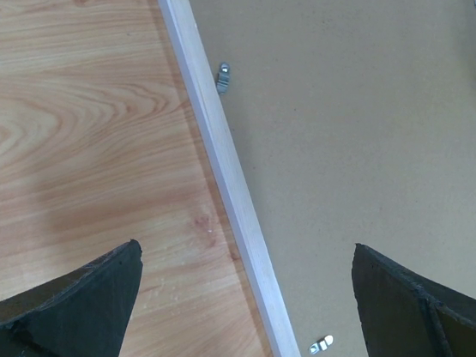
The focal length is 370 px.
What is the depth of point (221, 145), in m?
0.26
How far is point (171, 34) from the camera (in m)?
0.25
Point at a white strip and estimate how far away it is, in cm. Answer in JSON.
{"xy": [225, 178], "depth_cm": 26.5}
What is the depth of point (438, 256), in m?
0.35
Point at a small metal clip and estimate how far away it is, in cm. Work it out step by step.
Location: (222, 76)
Endpoints: (222, 62), (222, 93)
Apparent size = 93 - 62 = 31 px
Actual size: about 2.2 cm
Distance = focal length * actual size / apparent size = 370 * 2.2 / 31 = 26.3 cm
